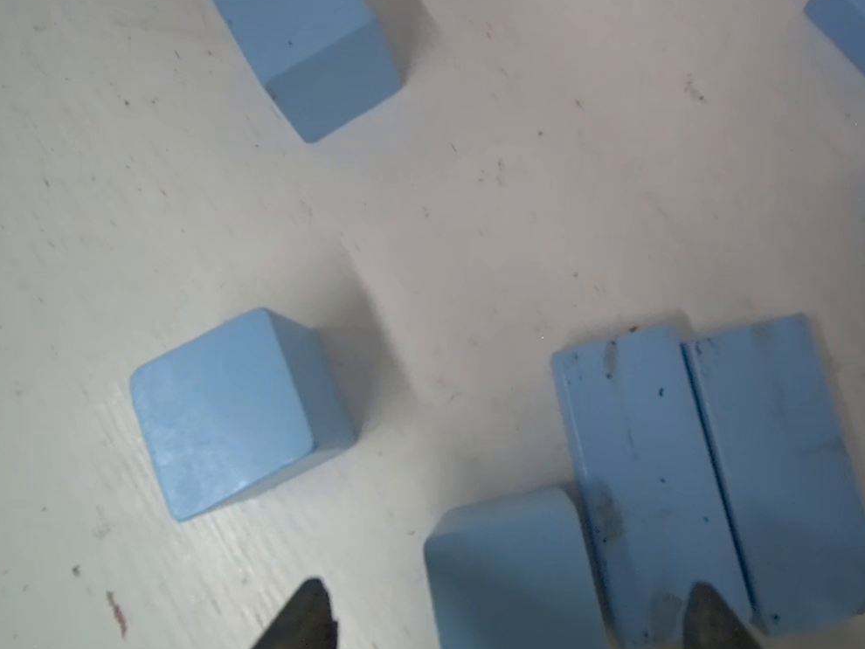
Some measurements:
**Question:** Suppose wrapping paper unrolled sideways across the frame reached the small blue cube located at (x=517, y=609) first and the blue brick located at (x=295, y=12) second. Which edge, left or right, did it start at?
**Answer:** right

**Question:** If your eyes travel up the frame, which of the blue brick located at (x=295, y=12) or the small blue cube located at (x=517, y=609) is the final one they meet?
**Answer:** the blue brick

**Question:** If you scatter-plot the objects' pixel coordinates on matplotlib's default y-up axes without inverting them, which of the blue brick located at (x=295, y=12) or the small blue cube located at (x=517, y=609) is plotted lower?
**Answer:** the blue brick

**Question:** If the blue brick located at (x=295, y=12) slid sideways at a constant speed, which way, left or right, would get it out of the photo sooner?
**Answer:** left

